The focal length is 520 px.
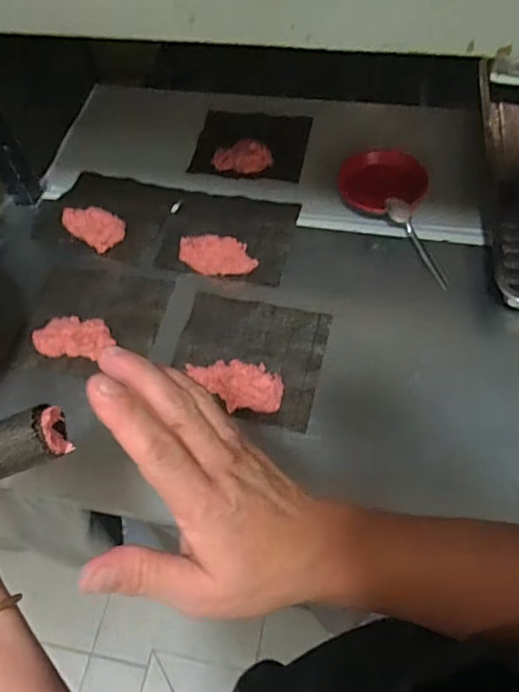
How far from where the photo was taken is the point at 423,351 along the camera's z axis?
2.372 feet

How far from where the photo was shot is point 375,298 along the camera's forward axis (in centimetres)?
78.1

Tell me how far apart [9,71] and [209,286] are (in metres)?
0.44

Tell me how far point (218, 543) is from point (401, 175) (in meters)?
0.69

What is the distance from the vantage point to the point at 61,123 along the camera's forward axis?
95.4cm

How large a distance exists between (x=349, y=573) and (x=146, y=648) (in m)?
1.16

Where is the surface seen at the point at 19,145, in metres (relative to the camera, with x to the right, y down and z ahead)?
(-0.386, -0.323, 0.836)

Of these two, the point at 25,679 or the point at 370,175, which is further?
the point at 370,175

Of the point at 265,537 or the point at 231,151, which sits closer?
the point at 265,537

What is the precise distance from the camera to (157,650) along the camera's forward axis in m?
1.25

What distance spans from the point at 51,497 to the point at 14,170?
51.6cm

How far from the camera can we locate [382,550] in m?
0.32

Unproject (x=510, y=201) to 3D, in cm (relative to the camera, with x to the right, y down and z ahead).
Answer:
(39.1, -22.5, 81.0)

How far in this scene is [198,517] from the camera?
0.27 metres

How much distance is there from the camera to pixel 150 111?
3.337 feet

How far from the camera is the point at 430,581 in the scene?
0.32 m

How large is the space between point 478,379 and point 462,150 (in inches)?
19.69

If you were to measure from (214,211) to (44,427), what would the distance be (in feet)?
2.11

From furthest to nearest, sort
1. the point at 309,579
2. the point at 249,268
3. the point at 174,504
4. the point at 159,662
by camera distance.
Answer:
the point at 159,662 → the point at 249,268 → the point at 309,579 → the point at 174,504

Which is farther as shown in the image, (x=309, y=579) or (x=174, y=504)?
(x=309, y=579)

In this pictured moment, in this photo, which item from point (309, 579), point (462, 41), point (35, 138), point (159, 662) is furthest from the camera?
point (159, 662)

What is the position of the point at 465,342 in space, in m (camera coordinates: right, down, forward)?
(0.289, -0.005, 0.729)

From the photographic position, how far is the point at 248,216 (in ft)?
2.75
